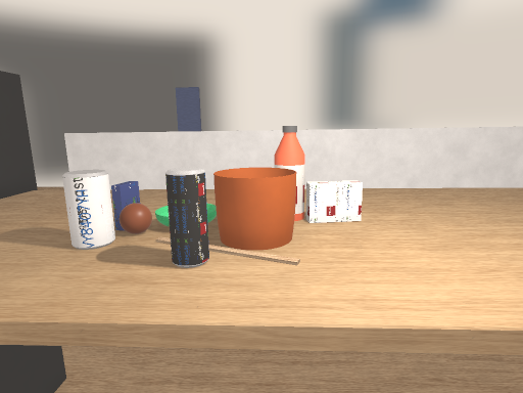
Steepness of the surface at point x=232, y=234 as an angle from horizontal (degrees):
84
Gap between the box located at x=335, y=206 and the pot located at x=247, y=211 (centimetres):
6.4
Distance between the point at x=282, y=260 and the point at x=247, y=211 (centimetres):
9.1
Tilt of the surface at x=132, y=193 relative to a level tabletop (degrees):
90
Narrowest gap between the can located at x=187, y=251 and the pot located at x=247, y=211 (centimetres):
4.3
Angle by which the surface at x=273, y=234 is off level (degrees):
84
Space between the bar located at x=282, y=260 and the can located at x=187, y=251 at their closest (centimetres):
1.9
